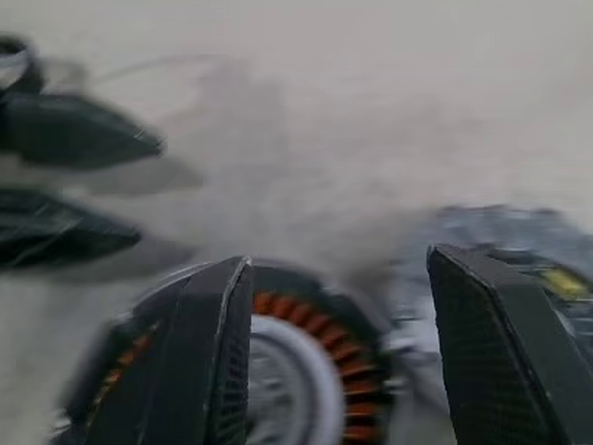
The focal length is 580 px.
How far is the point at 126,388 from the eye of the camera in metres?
0.07

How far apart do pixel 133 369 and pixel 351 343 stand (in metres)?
0.10

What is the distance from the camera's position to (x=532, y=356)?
0.07m

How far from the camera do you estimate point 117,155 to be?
22.0 centimetres

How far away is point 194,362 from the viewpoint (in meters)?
0.07

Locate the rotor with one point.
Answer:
(560, 305)

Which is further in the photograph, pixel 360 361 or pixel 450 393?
pixel 360 361

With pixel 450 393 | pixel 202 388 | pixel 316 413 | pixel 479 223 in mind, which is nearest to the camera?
pixel 202 388

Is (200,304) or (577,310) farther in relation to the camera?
(577,310)

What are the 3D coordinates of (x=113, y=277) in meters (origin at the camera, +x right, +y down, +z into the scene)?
(-0.068, 0.021, 0.215)

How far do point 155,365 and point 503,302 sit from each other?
43 mm

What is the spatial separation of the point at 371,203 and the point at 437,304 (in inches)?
4.81

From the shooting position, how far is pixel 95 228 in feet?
0.58

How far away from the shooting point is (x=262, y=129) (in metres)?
0.26

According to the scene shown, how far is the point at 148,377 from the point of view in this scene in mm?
66

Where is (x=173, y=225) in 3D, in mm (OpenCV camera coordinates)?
(-49, 1, 229)

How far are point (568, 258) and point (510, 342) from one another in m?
0.12

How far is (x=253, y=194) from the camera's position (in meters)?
0.23
